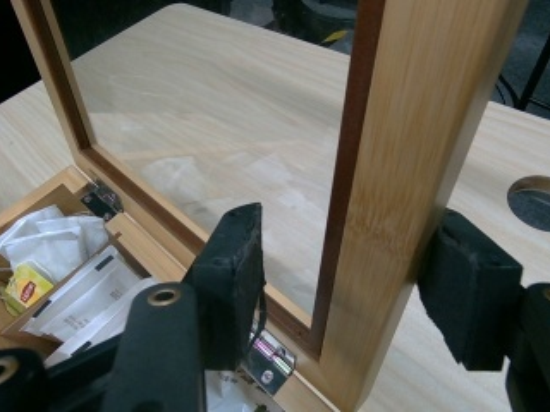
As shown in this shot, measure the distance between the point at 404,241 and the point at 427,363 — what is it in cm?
17.0

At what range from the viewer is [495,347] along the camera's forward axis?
67mm

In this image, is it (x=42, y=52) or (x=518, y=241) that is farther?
(x=518, y=241)

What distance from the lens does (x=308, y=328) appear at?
0.458 ft

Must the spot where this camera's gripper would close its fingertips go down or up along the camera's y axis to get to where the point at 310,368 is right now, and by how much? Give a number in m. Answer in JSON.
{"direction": "down", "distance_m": 0.055}

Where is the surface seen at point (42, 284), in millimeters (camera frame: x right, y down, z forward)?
(-128, 43, 216)

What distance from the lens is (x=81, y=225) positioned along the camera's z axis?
0.222 metres

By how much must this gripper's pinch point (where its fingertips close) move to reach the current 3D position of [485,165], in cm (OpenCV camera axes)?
(14.7, -3.8, 16.8)

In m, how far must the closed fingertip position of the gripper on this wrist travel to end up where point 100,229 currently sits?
0.161

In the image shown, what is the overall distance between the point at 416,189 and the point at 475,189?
0.786 feet

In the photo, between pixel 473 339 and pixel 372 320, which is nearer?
pixel 473 339

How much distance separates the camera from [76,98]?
0.216 metres

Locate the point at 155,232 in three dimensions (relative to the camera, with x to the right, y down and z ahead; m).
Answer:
(-0.061, 0.014, 0.198)

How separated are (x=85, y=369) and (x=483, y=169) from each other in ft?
0.962

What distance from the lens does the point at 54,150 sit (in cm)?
39.8

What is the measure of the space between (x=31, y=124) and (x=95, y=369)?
0.456 metres

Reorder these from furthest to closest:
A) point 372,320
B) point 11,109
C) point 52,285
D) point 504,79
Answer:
point 504,79 > point 11,109 > point 52,285 > point 372,320

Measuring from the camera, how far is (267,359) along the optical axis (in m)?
0.155

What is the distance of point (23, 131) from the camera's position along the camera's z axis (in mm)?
430

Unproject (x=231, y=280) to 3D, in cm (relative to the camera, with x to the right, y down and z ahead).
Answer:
(-0.8, 1.4, 6.9)

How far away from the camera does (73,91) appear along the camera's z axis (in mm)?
214

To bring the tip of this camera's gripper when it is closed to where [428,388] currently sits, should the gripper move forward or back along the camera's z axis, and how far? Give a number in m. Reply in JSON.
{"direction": "forward", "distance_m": 0.088}

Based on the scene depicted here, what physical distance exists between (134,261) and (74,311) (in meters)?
0.039

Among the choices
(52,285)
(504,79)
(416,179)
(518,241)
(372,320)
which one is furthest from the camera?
(504,79)

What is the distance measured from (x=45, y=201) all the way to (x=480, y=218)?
0.288 m

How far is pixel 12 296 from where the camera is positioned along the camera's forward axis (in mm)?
221
